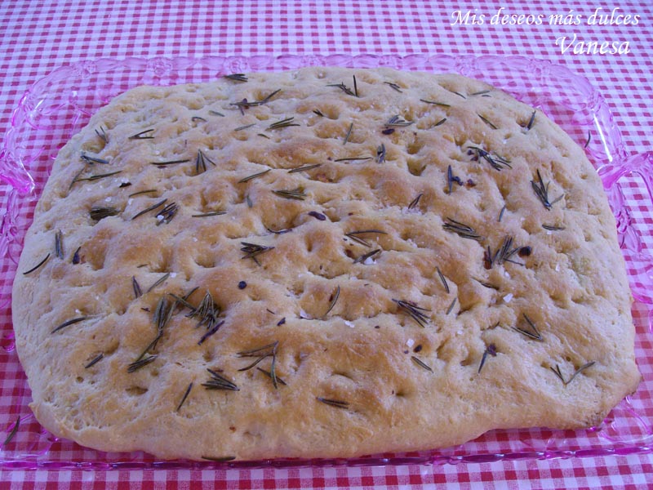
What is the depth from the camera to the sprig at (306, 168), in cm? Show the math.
Opposite edges: (288, 172), (320, 164)
Actual span parallel to the image plane ≈ 2.4 cm
Span in pixels = √((320 − 288)² + (172 − 164)²) = 33 px
Focal length ≈ 680 px
Distance from the camera = focal length × actual span / span in pixels = 680 × 2.4 / 33 = 49.5 cm
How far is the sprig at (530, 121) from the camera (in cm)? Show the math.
Opposite edges: (536, 109), (527, 130)
Actual span parallel to the image plane ≈ 1.5 cm
Span in pixels = √((536 − 527)² + (130 − 109)²) = 23 px
Distance from the camera = focal length × actual span / span in pixels = 680 × 1.5 / 23 = 44.3 cm
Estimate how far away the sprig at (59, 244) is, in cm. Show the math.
Opposite edges: (58, 230), (60, 259)
Actual span parallel to the image plane ≈ 1.9 cm
Span in pixels = √((60 − 58)² + (259 − 230)²) = 29 px
Distance from the camera = focal length × actual span / span in pixels = 680 × 1.9 / 29 = 44.6 cm
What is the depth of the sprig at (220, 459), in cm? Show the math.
Opposite edges: (201, 458), (235, 458)
Actual span parallel to the image plane ≈ 1.9 cm
Span in pixels = 235 − 201 = 34 px
Distance from the camera = focal length × actual span / span in pixels = 680 × 1.9 / 34 = 38.0 cm
